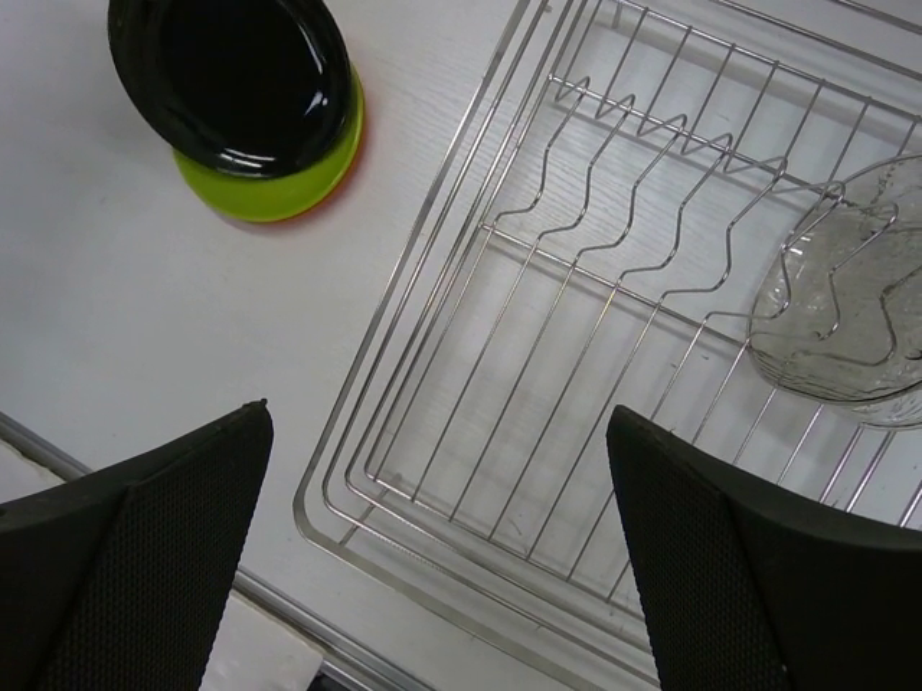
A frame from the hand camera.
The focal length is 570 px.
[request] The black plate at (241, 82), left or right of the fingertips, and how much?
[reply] It comes to 143 mm left.
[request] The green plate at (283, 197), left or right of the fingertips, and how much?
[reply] It comes to 125 mm left.
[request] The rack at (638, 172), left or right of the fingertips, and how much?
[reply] It comes to 128 mm right.
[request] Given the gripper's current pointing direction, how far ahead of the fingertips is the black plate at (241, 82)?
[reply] 295 mm ahead.
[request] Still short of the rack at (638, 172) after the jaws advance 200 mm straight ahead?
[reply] yes
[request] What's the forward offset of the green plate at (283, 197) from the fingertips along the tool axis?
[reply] Around 264 mm forward.
